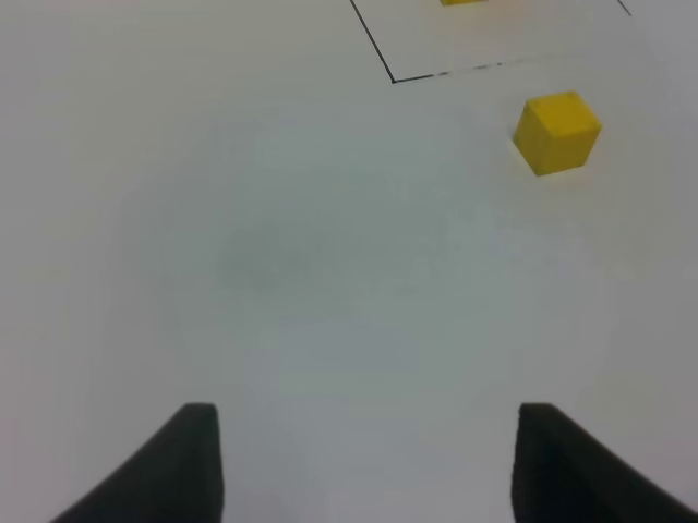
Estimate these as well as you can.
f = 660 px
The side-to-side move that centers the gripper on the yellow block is 136 millimeters to the right.
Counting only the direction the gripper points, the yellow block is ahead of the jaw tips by 347 millimeters.
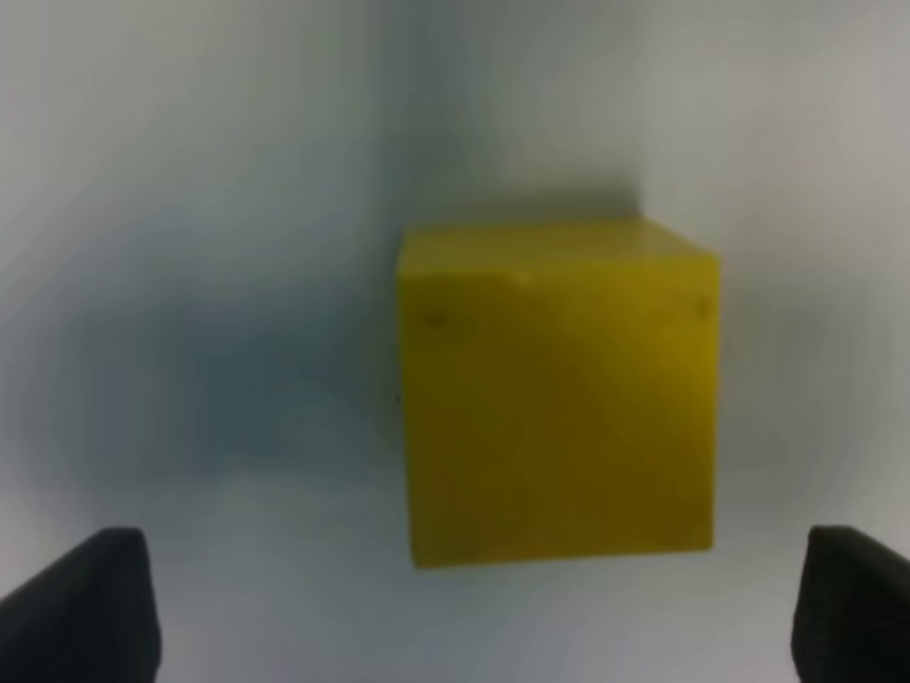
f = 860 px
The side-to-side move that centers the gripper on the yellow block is 8 millimeters to the right.
